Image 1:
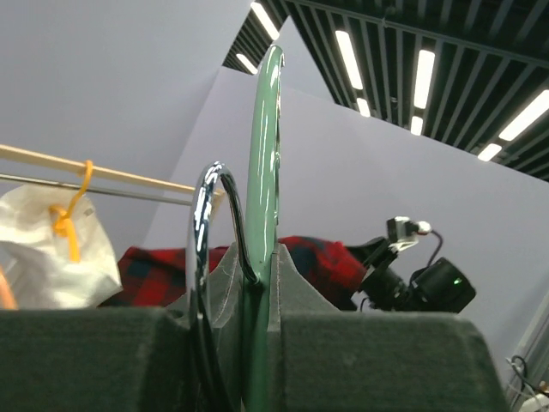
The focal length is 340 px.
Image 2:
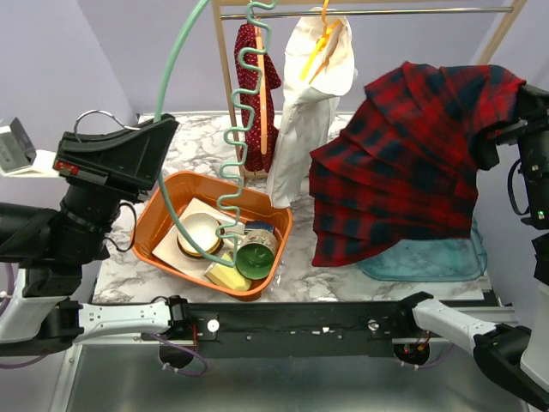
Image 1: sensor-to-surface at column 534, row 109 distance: 2.780m
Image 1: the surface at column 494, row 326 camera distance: 0.726m
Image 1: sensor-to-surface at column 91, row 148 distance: 0.797m
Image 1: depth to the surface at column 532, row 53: 2.420m
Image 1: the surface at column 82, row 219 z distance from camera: 0.524m
